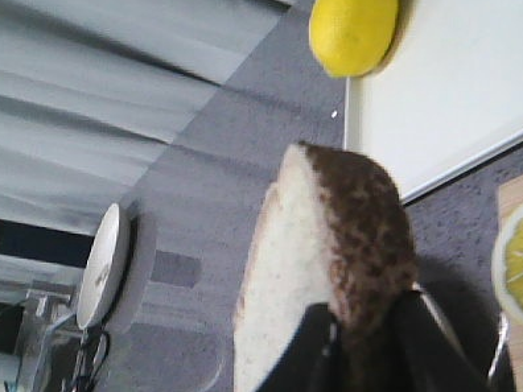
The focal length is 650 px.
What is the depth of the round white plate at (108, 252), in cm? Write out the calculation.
True size ≈ 19.5 cm
Opposite edges: (86, 328), (121, 210)
Size in the image = √((121 − 86)² + (328 − 210)²) = 123 px
Depth = focal length × true size ÷ size in the image = 650 × 19.5 ÷ 123 = 103.0 cm
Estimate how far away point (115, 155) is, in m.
1.091
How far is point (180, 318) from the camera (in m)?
0.750
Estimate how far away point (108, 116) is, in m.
0.975
